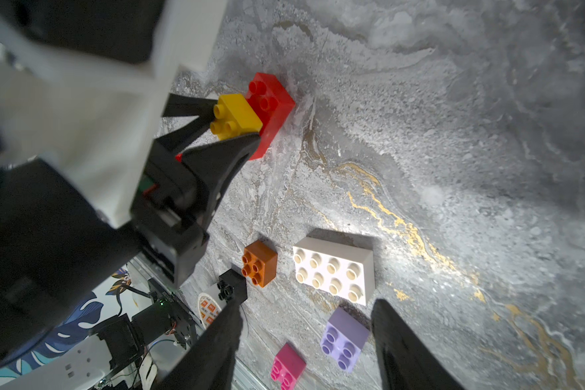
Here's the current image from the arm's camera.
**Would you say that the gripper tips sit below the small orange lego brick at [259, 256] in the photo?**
Yep

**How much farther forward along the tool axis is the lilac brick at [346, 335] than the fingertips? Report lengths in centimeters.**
~4.9 centimeters

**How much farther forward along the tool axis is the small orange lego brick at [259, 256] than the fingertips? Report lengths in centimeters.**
~11.2 centimeters

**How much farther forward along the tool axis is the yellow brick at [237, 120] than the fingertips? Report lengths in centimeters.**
~10.6 centimeters

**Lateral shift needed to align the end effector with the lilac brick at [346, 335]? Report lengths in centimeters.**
2.9 centimeters right

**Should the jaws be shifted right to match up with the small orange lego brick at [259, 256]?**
Nope

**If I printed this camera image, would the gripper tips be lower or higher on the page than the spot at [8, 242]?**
Lower

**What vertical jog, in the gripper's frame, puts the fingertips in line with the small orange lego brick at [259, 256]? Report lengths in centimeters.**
7.4 centimeters down

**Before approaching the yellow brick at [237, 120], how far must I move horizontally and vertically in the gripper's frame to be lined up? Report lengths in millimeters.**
55 millimeters left and 54 millimeters up

